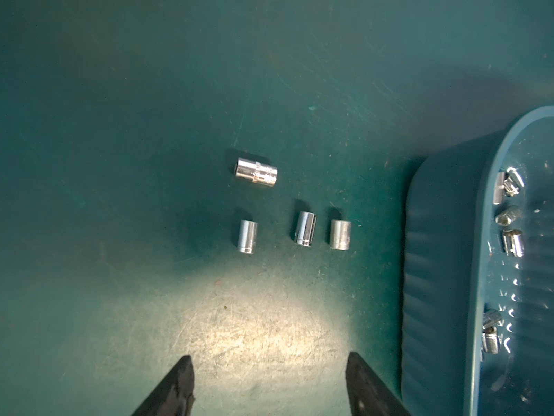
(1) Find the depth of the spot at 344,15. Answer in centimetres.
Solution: about 15.8 cm
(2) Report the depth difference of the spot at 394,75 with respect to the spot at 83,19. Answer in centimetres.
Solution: about 5.9 cm
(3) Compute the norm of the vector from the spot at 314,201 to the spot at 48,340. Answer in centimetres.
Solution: about 16.9 cm
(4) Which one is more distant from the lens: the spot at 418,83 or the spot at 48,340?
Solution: the spot at 418,83
